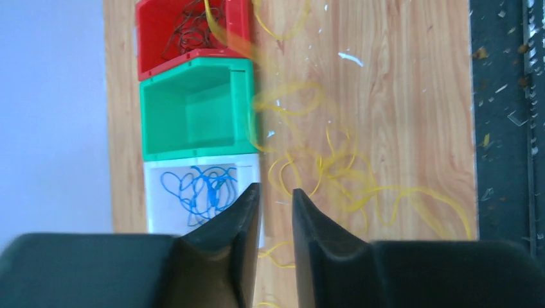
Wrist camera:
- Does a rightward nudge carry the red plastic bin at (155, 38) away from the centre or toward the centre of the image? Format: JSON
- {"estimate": "toward the centre"}
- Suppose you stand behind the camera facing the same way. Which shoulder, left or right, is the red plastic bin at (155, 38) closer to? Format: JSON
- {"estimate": "left"}
